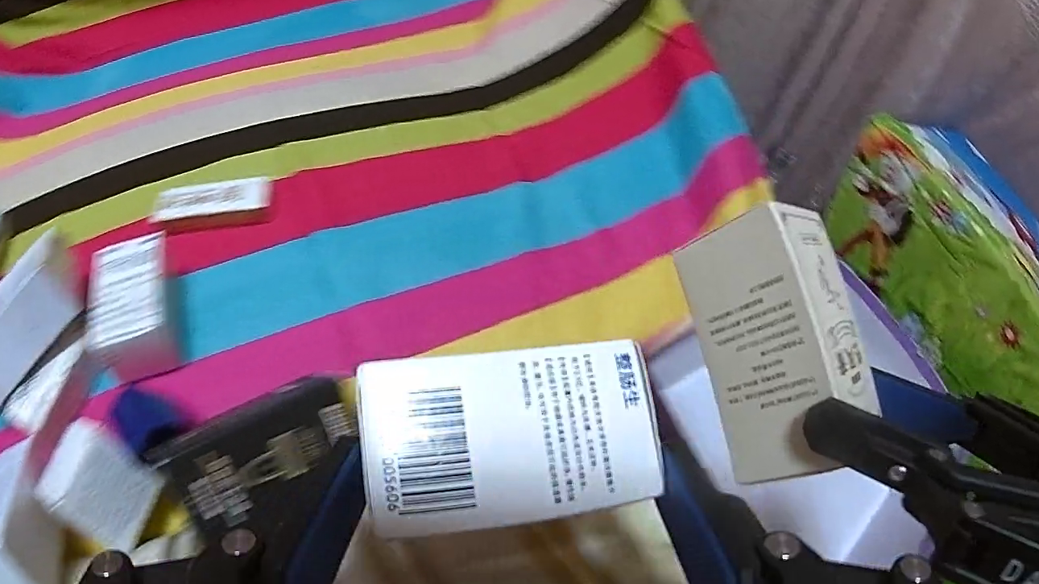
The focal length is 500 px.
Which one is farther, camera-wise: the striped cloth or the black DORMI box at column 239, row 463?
the striped cloth
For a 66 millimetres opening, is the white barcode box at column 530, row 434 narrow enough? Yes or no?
yes
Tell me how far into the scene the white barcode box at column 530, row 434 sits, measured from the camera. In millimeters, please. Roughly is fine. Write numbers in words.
one hundred millimetres
